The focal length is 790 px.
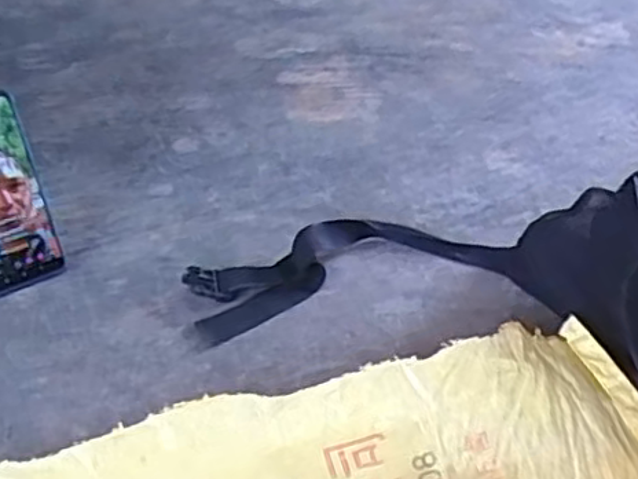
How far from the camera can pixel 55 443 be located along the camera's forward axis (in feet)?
1.999

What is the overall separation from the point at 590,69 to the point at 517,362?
723 mm

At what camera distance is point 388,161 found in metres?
0.946

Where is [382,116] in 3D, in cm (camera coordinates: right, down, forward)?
(8.4, -16.2, 104.0)

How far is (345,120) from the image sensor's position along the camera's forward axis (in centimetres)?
102.3

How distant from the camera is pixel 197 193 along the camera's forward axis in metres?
0.883

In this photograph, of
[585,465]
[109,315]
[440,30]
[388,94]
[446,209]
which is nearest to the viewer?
[585,465]

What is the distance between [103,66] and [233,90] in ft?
0.624

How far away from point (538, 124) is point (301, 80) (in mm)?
331

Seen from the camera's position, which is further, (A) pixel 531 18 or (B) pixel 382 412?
(A) pixel 531 18

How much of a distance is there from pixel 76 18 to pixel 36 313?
71.4 cm

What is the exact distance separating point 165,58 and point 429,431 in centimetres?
73.7

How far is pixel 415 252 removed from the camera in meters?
0.805

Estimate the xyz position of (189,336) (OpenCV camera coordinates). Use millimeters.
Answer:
(-113, 84, 700)

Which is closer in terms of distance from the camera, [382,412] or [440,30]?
[382,412]

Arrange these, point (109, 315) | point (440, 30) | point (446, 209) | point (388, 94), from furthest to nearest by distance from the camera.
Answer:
point (440, 30), point (388, 94), point (446, 209), point (109, 315)

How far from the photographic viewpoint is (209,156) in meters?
0.940

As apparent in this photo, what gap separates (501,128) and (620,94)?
23.5cm

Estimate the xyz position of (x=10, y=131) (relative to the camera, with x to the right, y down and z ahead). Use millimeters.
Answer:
(-276, -97, 719)

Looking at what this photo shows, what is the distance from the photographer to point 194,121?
1001mm

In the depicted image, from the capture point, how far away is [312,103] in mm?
1054

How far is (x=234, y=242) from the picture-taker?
0.804 meters

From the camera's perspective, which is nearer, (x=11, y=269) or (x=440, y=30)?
(x=11, y=269)
